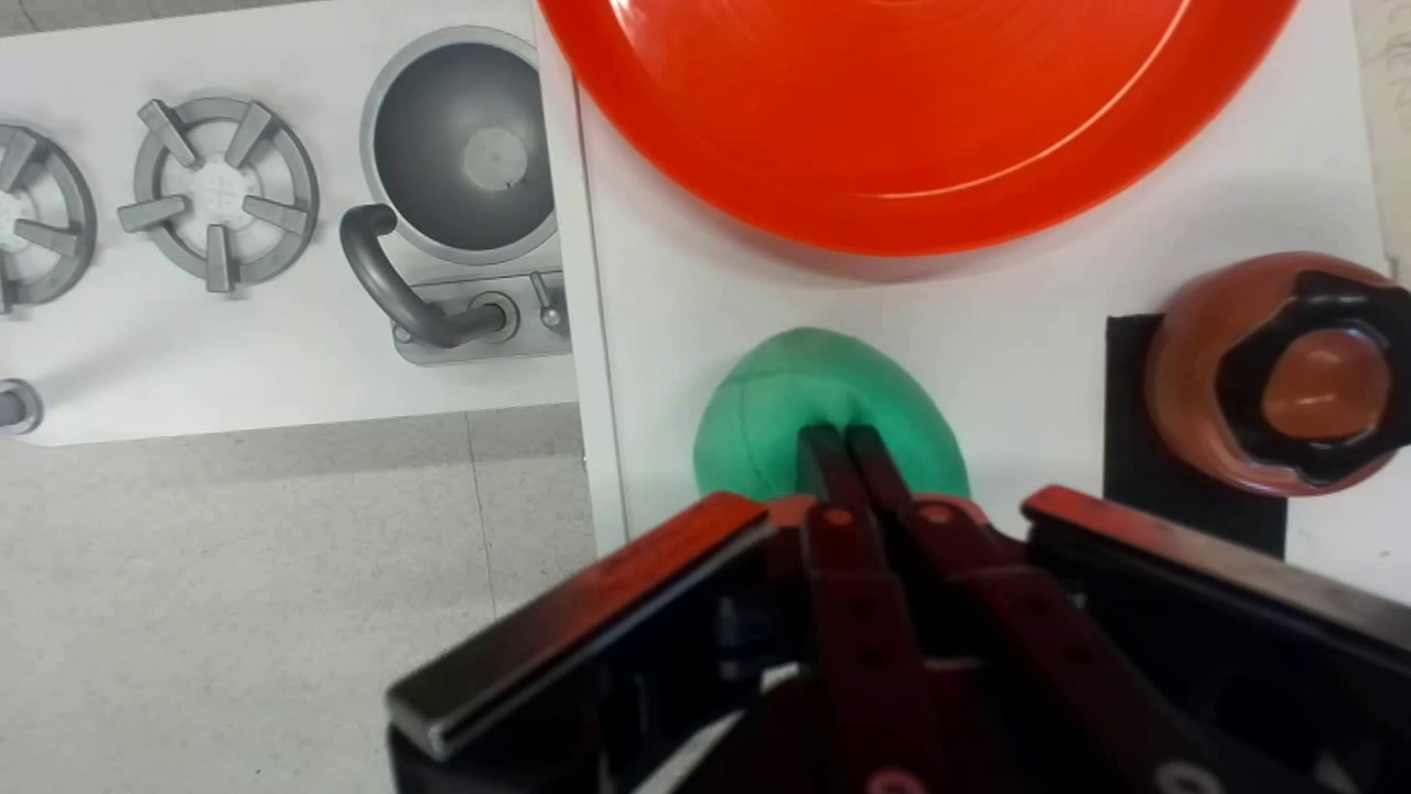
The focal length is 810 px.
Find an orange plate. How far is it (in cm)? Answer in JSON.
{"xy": [894, 128], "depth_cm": 20.2}
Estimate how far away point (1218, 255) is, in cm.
20.6
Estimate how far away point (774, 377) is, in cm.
17.3
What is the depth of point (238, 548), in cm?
110.0
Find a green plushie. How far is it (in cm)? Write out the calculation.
Position in the image: (816, 378)
Edge pixels: (703, 414), (938, 412)
Apparent size = √((938 − 703)² + (414 − 412)²) = 235 px
Physical size ≈ 5.1 cm
Depth = focal length × physical size / apparent size = 810 × 5.1 / 235 = 17.6 cm
